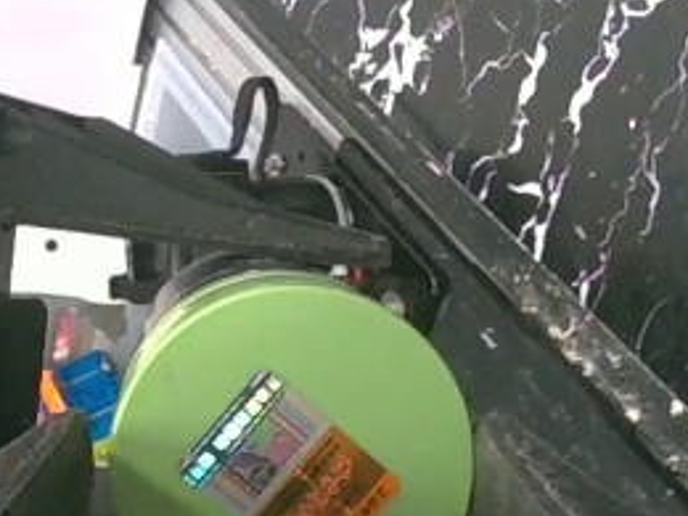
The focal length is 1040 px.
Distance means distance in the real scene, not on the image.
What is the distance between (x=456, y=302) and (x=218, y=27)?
31.7 centimetres

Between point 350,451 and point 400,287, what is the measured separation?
43.7 centimetres

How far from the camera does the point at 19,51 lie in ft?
2.606

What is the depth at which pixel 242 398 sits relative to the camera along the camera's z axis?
136 millimetres

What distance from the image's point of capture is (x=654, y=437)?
0.454 m

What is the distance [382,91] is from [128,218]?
0.419 meters

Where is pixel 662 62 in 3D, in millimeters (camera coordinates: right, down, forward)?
(129, -79, 430)

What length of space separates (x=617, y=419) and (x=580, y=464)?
30 mm

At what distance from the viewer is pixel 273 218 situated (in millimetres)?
194

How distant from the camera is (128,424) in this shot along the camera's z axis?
135 mm

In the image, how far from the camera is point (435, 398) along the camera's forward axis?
14.1 cm

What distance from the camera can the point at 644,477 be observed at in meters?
0.451

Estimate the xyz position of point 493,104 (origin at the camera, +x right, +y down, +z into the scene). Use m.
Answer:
(0.072, -0.074, 0.515)

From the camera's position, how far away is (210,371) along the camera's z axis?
0.445ft

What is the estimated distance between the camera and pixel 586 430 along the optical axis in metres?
0.478

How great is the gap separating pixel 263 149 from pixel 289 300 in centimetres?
53.2

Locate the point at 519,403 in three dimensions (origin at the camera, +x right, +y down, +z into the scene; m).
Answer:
(0.086, 0.072, 0.514)
